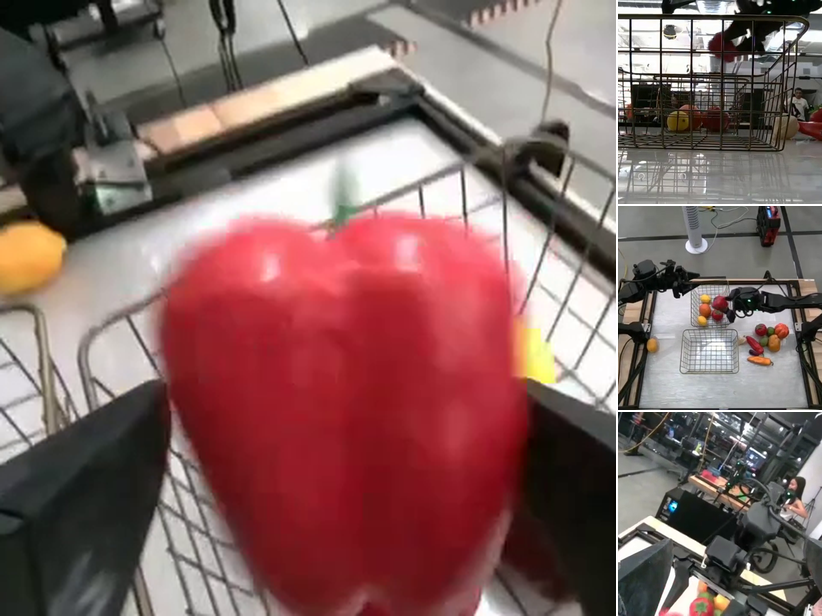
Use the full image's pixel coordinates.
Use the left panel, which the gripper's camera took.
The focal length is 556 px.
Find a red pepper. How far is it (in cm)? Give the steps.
Pixel: (344, 406)
Edges: (184, 427), (527, 407)
Span in pixels = √((527 - 184)² + (427 - 407)²) = 344 px
Real span ≈ 5.9 cm
Distance = focal length × real span / span in pixels = 556 × 5.9 / 344 = 9.5 cm
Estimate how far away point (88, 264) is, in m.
0.514
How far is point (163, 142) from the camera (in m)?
0.626
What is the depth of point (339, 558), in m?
0.095
